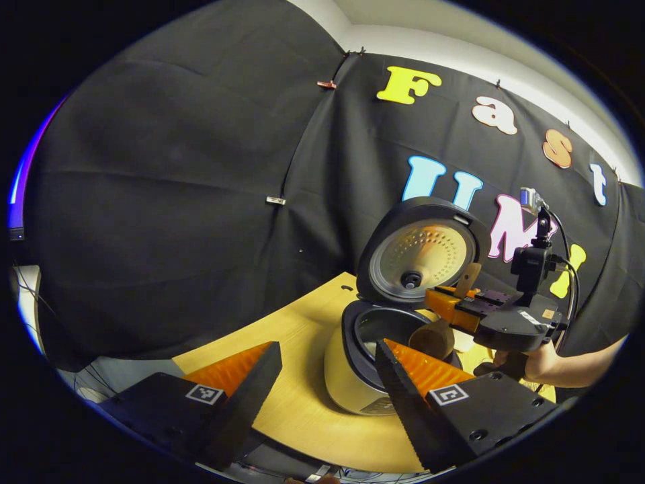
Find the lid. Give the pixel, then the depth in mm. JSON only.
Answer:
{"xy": [420, 252], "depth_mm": 362}

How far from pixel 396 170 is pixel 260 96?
0.677 metres

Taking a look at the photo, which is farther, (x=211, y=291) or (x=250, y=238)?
(x=250, y=238)

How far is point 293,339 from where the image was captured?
450 millimetres

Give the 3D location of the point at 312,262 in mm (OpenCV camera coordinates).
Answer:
(-48, 114, 1047)

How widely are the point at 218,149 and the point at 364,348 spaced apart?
2.486ft

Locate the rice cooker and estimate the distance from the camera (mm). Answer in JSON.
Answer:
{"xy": [356, 376], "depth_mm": 231}

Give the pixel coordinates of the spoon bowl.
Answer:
(431, 338)

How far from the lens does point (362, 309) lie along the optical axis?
0.384 m

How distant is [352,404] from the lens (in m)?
0.234

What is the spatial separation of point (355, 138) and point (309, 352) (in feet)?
3.224

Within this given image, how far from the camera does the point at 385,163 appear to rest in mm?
880

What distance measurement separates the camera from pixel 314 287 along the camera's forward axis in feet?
3.522

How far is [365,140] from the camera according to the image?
35.21 inches

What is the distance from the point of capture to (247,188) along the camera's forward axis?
80.7 centimetres

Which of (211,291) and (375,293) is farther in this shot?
(211,291)

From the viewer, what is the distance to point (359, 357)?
260mm

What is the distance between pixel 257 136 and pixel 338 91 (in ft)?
1.963

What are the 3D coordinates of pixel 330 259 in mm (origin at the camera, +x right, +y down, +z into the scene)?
(36, 92, 1008)

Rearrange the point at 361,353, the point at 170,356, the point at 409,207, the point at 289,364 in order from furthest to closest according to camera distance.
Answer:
the point at 170,356 → the point at 289,364 → the point at 409,207 → the point at 361,353

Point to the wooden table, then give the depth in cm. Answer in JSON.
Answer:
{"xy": [302, 403], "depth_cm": 27.8}
